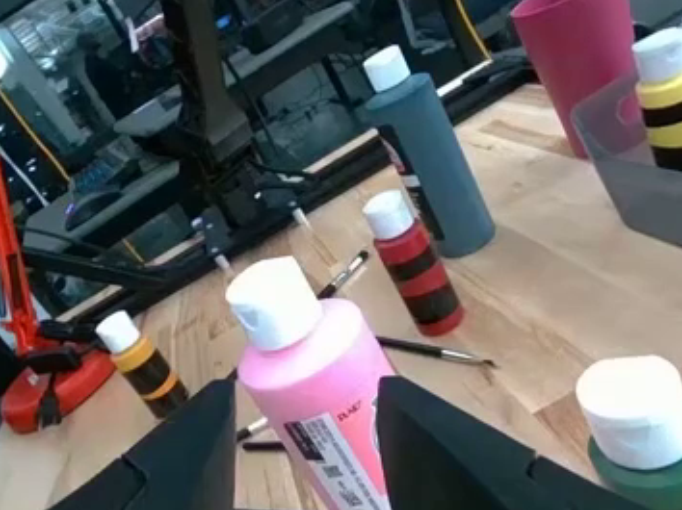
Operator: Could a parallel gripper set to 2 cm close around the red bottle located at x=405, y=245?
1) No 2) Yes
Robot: 1
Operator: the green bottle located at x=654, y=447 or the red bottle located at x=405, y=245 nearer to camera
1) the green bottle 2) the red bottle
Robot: 1
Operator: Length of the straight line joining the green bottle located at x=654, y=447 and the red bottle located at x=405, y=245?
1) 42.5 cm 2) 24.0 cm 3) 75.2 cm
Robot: 2
